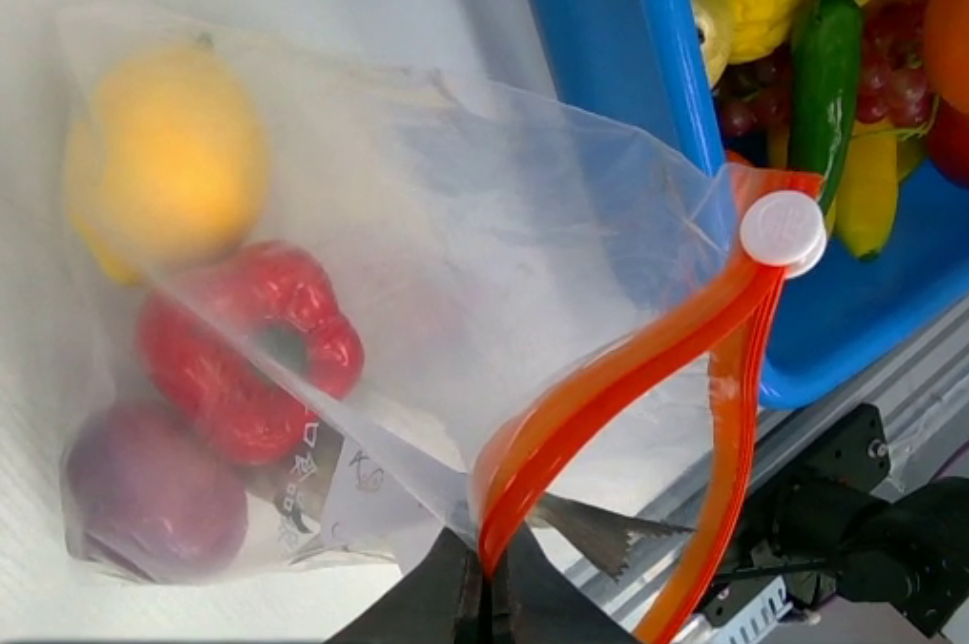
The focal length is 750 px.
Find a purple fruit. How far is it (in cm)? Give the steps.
Pixel: (159, 505)
Edges: (67, 492), (245, 492)
Apparent size = 245 − 67 = 178 px
True size ≈ 7.3 cm
Distance = focal length × true size ÷ apparent size = 750 × 7.3 ÷ 178 = 30.8 cm
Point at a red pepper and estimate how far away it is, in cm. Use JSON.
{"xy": [268, 296], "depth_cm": 28.9}
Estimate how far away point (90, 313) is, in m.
0.30
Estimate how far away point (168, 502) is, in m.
0.29
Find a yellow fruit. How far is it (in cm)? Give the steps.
Pixel: (166, 145)
Edges: (133, 58), (191, 263)
Apparent size = √((191 − 133)² + (263 − 58)²) = 213 px
True size ≈ 7.9 cm
Distance = focal length × true size ÷ apparent size = 750 × 7.9 ÷ 213 = 27.8 cm
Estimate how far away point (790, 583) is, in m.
0.56
